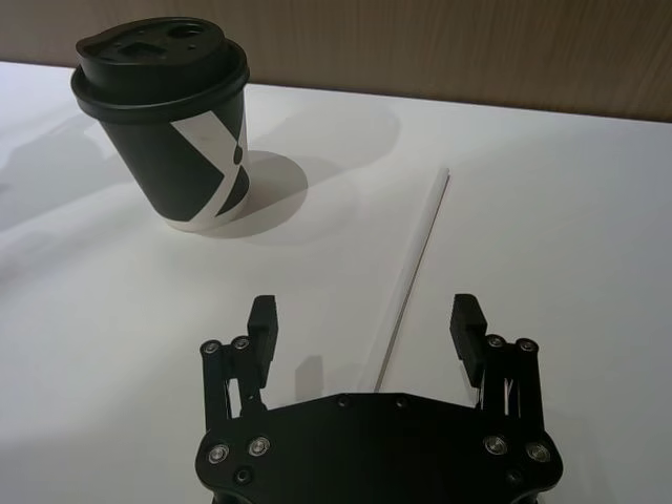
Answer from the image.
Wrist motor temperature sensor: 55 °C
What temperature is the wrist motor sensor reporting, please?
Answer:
It reports 55 °C.
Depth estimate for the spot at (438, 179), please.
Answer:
It's about 30.5 cm away.
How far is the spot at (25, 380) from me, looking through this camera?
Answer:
Estimated at 20.3 cm.
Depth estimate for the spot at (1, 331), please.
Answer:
Maybe 22.1 cm.
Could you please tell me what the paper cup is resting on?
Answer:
The paper cup is resting on a white surface.
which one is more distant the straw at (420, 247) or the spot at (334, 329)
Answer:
The straw at (420, 247) sits farther back.
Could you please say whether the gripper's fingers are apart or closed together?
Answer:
The gripper's fingers are apart, so it is open.
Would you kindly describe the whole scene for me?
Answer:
A black and white paper cup with a black lid stands on a white surface, with a thin, pale, straw-like stick lying to its right. A black two-fingered gripper reaches in from the bottom of the view, and a brown, wood-like panel runs along the back.
